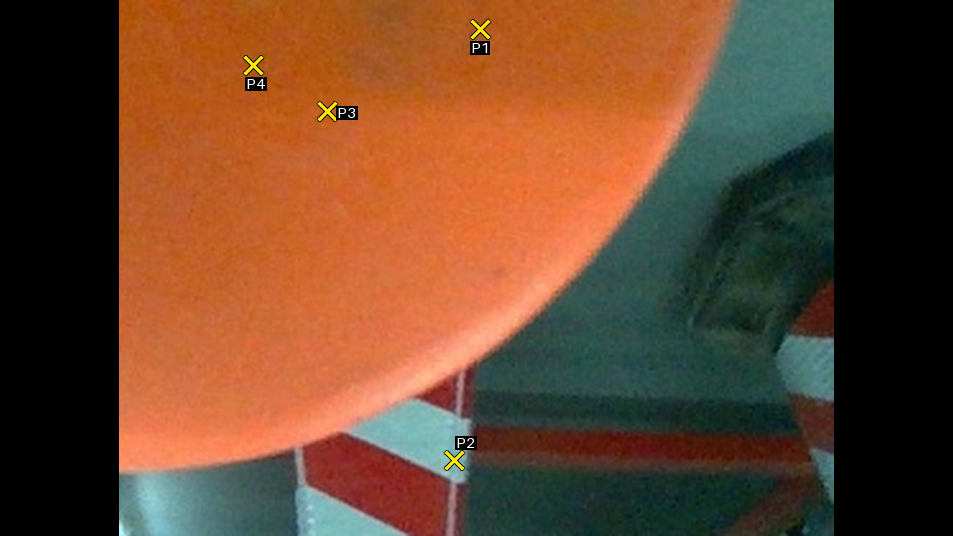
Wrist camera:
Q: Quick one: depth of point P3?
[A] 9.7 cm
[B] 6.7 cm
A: [B]
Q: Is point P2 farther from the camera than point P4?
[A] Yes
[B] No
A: [A]
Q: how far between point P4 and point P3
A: 0.6 cm.
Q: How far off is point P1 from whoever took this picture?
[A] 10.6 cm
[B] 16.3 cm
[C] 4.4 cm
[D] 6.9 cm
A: [D]
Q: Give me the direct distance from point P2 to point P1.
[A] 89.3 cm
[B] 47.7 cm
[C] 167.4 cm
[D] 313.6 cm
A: [A]
